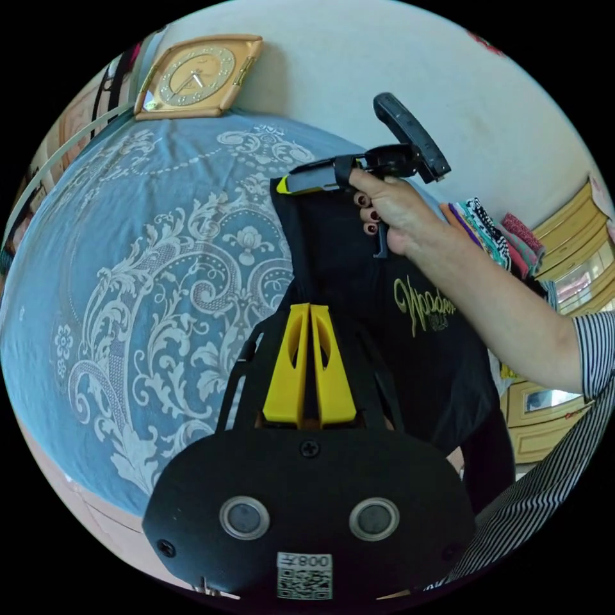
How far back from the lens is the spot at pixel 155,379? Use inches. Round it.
That's 6 in.
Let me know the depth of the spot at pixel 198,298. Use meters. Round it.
Approximately 0.22 m.
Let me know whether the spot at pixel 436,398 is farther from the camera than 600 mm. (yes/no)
No
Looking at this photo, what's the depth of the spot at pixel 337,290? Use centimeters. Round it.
The spot at pixel 337,290 sits about 30 cm away.
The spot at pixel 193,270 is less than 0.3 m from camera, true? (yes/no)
Yes
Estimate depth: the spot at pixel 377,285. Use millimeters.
I'd say 352 mm.
